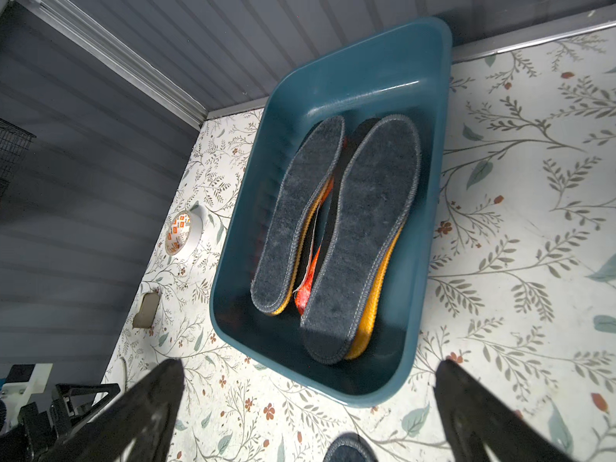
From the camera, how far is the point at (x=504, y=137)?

24.9 centimeters.

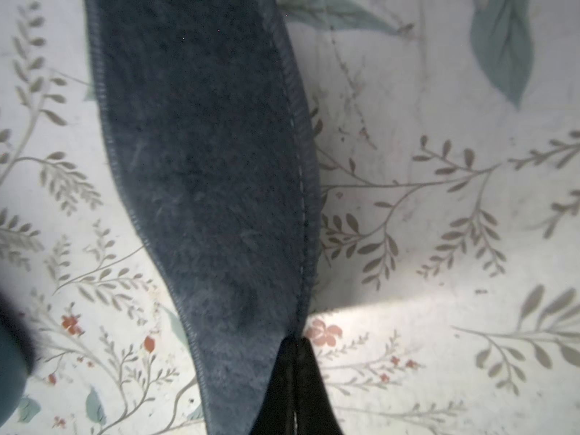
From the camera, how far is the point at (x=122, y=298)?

12.5 centimeters.

